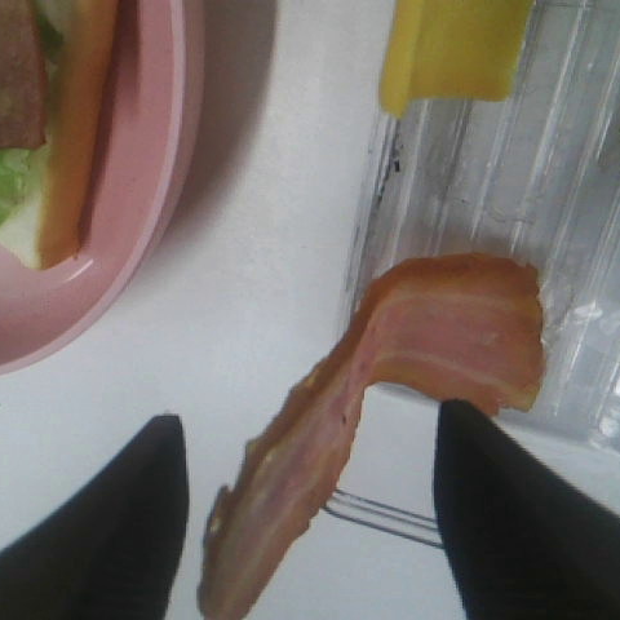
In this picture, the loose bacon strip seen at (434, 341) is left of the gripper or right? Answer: Right
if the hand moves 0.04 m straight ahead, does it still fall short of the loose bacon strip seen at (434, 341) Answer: Yes
